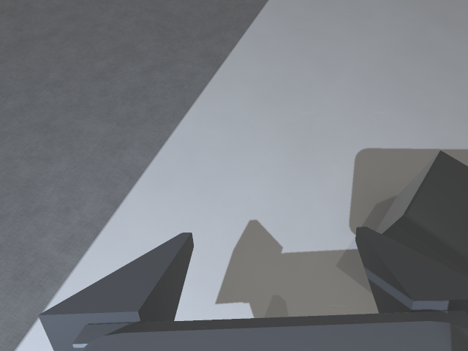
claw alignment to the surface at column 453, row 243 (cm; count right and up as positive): 8, -1
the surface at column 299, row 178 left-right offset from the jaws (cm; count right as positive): 2
